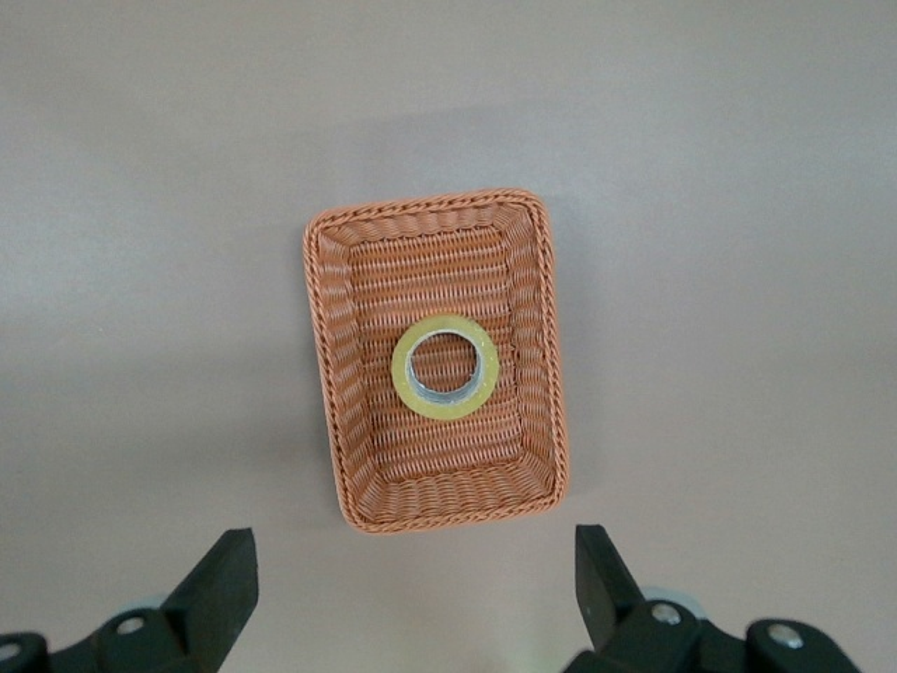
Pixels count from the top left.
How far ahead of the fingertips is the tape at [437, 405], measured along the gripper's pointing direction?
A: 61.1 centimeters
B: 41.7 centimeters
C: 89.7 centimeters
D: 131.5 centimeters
B
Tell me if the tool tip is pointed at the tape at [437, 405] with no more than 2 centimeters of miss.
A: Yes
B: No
B
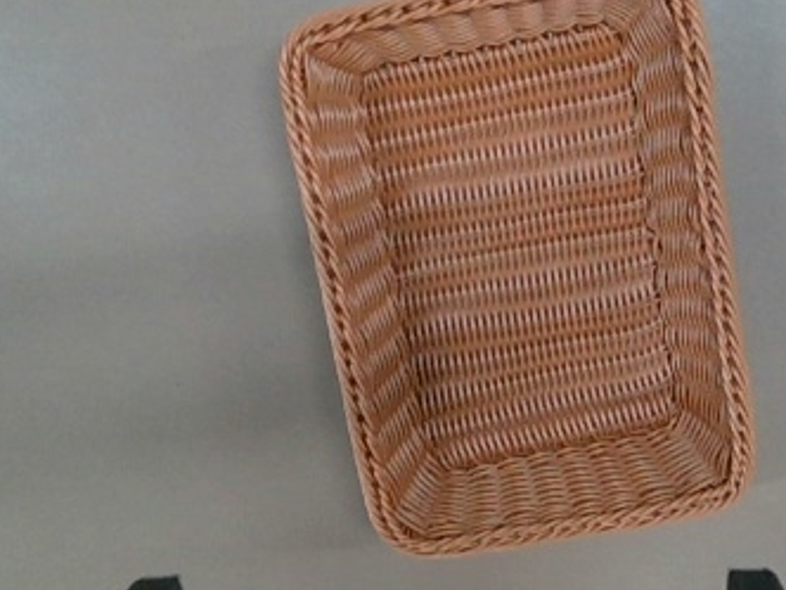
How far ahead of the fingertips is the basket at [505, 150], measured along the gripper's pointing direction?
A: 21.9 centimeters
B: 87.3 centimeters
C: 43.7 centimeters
C
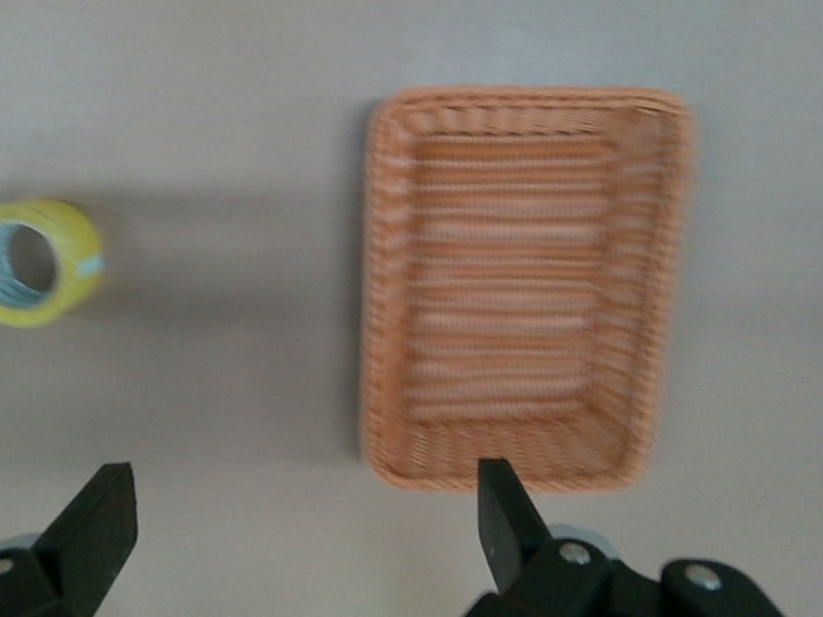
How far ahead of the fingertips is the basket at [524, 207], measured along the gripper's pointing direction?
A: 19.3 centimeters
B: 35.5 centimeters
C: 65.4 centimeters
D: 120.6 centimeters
B
